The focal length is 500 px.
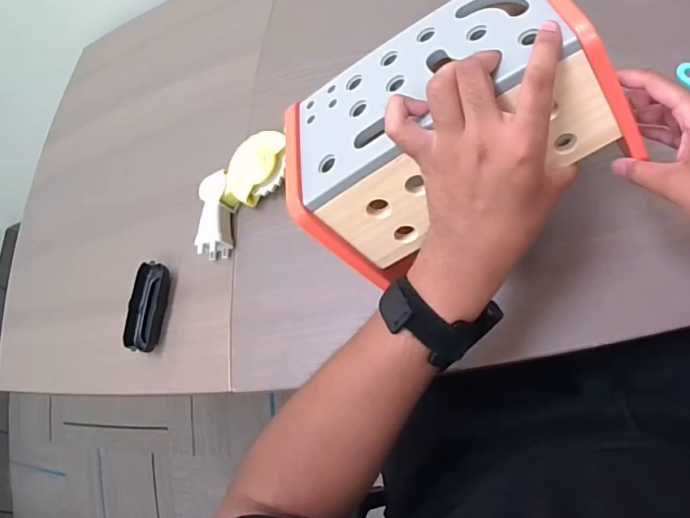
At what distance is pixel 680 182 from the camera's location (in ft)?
0.900

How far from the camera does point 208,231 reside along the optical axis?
58.0 cm

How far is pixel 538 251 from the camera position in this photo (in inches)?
17.48

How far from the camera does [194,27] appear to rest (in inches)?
33.26

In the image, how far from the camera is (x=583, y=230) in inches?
16.95

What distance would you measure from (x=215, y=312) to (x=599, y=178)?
449 mm

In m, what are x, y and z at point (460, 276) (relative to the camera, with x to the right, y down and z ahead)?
(0.074, 0.011, 0.313)

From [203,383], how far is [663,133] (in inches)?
21.25

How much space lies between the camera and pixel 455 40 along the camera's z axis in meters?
0.333

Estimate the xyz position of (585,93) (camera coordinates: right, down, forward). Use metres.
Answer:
(0.155, -0.111, 0.289)

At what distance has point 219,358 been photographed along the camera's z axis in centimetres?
55.8

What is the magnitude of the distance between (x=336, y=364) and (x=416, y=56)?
232mm

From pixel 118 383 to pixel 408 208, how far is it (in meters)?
0.478

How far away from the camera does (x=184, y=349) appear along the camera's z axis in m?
0.582

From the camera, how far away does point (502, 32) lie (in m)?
0.305

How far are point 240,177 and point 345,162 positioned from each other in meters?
0.272

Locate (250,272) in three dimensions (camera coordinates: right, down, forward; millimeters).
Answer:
(-113, 17, 588)
